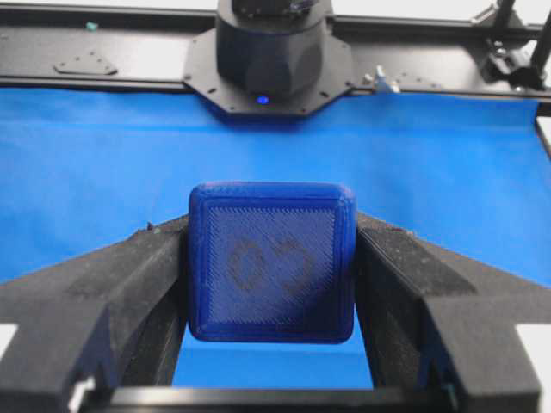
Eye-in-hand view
Does the block at (271,262) lie beyond 90 millimeters of the camera? Reply YES or NO. Answer: YES
Estimate the true distance between the black frame rail at (104,52) and pixel (123,157). (in millimetres) No need to be exact. Answer: 204 millimeters
Who is nearer to the camera, pixel (204,158) or the black frame rail at (104,52)? Answer: Pixel (204,158)
what is distance of pixel (123,157) to the camera
(in millimetres) No need to be exact. Answer: 571 millimeters
